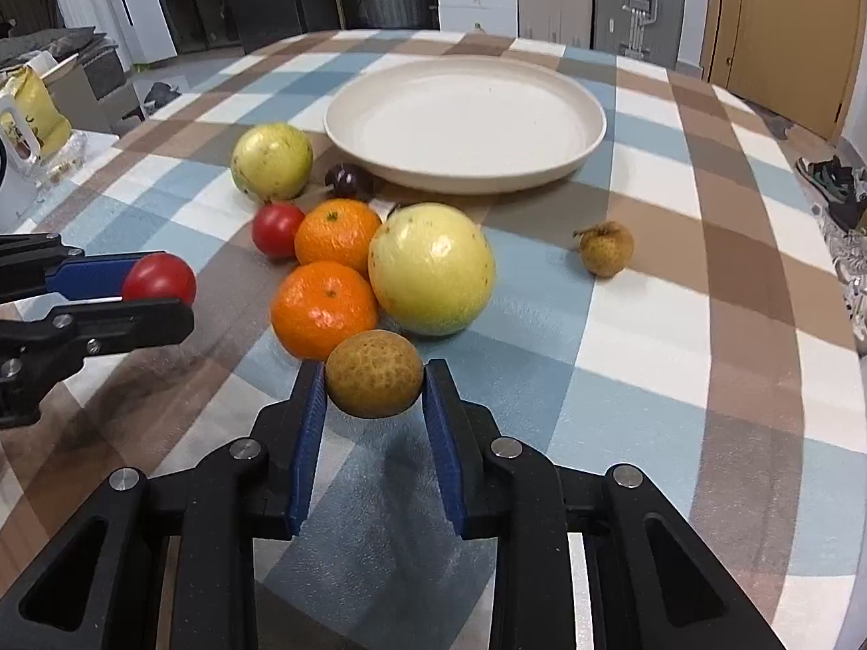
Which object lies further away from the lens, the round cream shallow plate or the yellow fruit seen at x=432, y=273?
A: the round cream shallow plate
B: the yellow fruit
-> A
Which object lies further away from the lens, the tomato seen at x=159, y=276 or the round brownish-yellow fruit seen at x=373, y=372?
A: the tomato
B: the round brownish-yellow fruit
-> A
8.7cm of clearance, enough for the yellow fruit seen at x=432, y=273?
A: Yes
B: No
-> A
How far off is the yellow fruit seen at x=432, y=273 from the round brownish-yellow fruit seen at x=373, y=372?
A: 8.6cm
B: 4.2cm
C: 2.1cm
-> B
